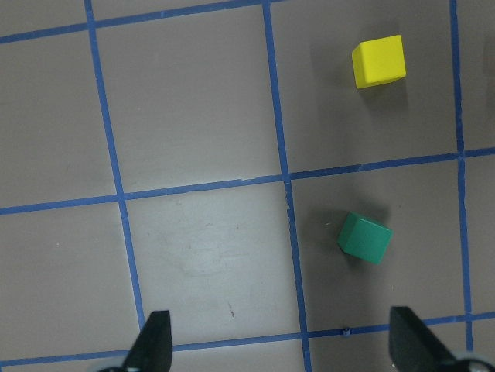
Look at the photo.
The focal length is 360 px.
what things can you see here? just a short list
yellow block, green block, grey surface with blue lines, dark gripper tips
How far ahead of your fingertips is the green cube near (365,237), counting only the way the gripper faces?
about 0.300 m
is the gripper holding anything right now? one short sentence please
no, the gripper looks open and isn't holding anything.
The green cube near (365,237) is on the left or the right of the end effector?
right
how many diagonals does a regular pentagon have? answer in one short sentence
a regular pentagon has five diagonals.
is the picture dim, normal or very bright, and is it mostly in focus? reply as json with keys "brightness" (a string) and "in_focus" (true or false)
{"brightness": "normal", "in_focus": true}
